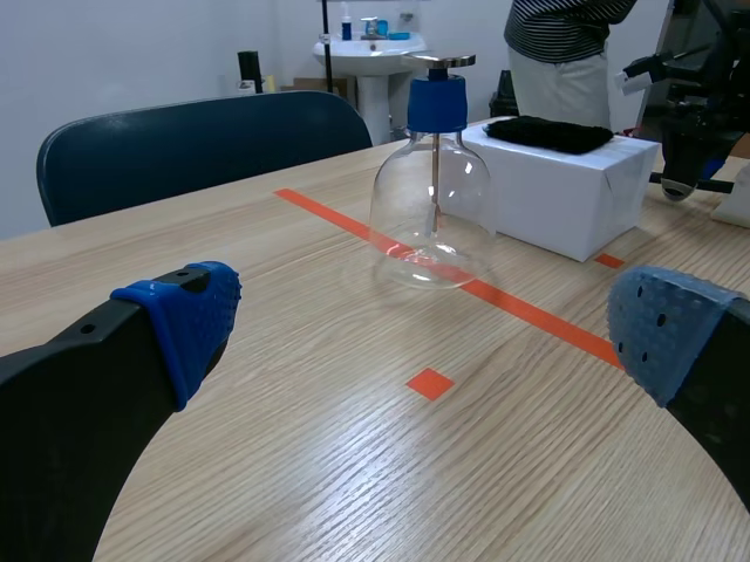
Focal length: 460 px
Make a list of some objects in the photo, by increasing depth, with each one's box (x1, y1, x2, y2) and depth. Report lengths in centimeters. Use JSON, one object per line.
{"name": "clear glass pump bottle", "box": [370, 56, 493, 288], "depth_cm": 31.1}
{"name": "white box", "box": [463, 125, 660, 261], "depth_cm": 35.9}
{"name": "black cloth", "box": [485, 116, 614, 155], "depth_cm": 38.5}
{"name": "dark blue chair", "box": [36, 91, 371, 226], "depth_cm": 48.8}
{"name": "white pedestal sink", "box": [313, 34, 427, 145], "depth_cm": 220.3}
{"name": "blue bottle", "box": [341, 2, 353, 41], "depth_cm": 230.3}
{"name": "silver faucet", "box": [361, 18, 388, 40], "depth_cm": 232.3}
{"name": "cardboard box", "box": [280, 77, 348, 100], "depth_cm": 246.2}

